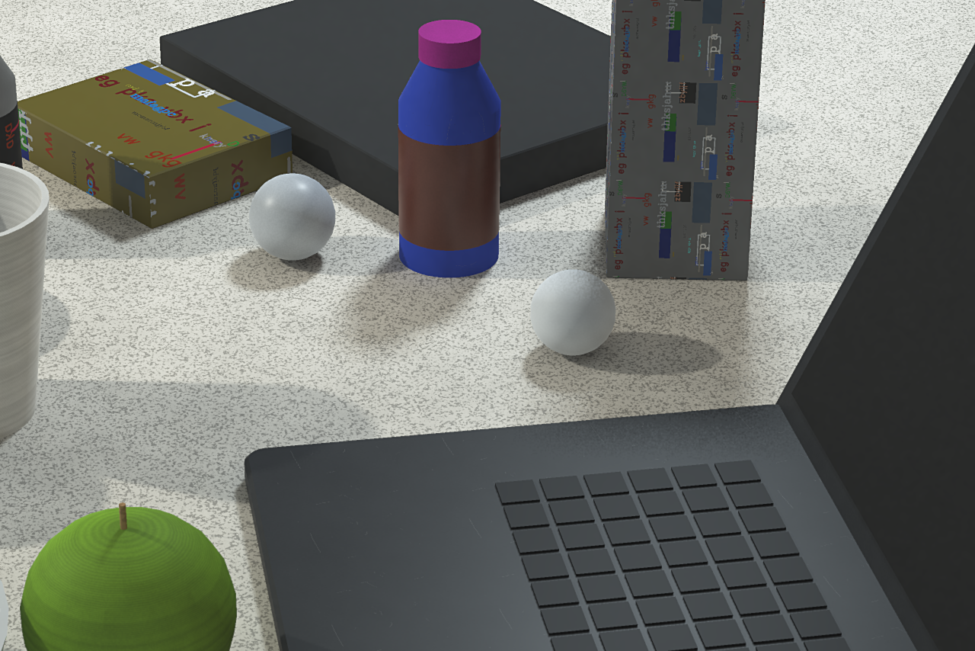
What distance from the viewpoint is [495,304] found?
1.291 m

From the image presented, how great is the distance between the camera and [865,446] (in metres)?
1.103

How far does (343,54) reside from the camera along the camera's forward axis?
149.6 cm

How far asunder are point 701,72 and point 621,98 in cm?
4.0

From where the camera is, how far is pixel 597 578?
106.1cm

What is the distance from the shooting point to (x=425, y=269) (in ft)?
4.319

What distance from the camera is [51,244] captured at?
52.89 inches

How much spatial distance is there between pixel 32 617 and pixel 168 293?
0.348 metres

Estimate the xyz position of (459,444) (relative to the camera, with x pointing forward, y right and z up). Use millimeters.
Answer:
(1153, -12, -51)

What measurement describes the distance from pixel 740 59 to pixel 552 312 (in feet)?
0.501

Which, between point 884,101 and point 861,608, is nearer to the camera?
point 861,608

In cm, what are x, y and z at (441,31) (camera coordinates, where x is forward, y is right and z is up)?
(128.0, -2.2, 14.0)

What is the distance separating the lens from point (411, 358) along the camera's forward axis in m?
1.243

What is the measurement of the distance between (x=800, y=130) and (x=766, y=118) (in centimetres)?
2.3

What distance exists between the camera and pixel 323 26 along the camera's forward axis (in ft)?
5.027

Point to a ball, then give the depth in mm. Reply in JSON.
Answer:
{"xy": [573, 312], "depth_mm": 1223}

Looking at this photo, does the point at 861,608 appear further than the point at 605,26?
No

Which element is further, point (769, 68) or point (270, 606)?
point (769, 68)

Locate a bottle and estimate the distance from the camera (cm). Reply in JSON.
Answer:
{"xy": [449, 156], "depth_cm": 128.4}
